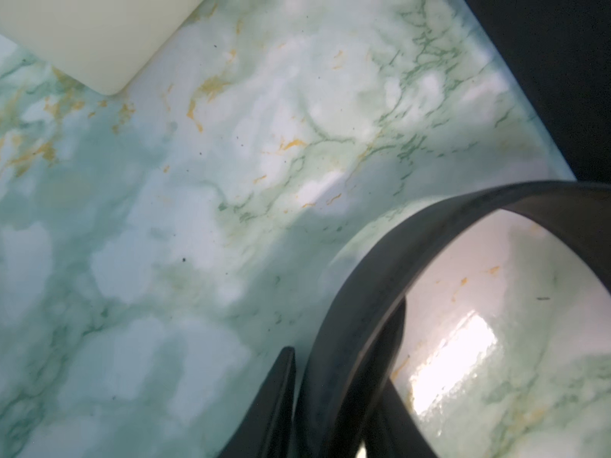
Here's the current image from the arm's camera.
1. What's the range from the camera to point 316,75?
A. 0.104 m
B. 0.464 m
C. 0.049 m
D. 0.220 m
A
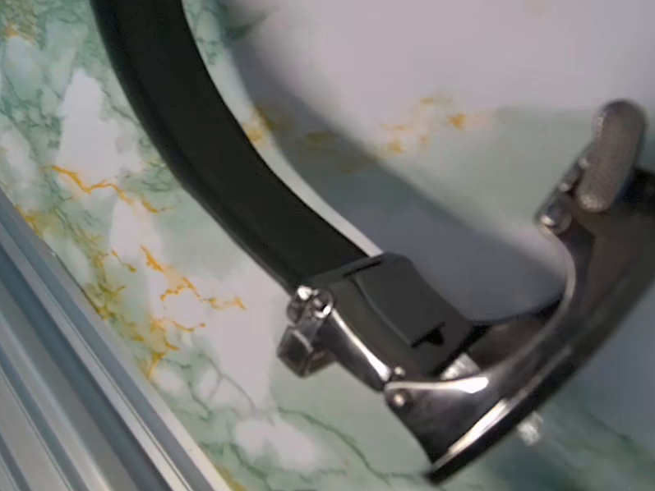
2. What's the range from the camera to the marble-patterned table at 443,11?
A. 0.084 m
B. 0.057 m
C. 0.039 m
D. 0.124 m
D
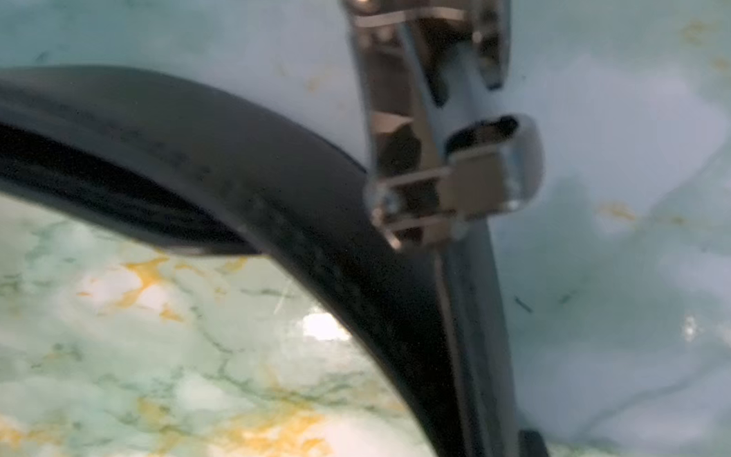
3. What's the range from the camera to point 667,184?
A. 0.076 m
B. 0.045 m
A
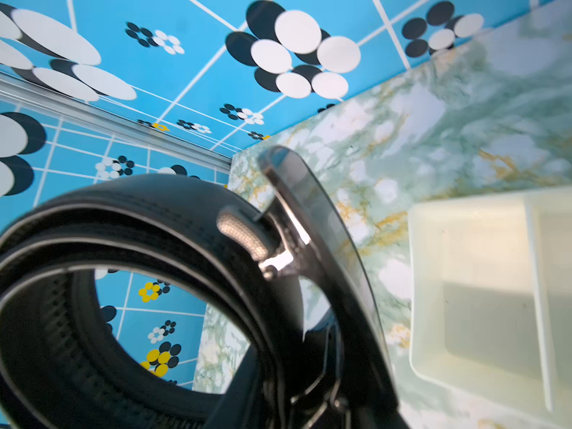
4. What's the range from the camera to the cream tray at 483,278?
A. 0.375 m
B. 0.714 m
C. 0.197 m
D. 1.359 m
C
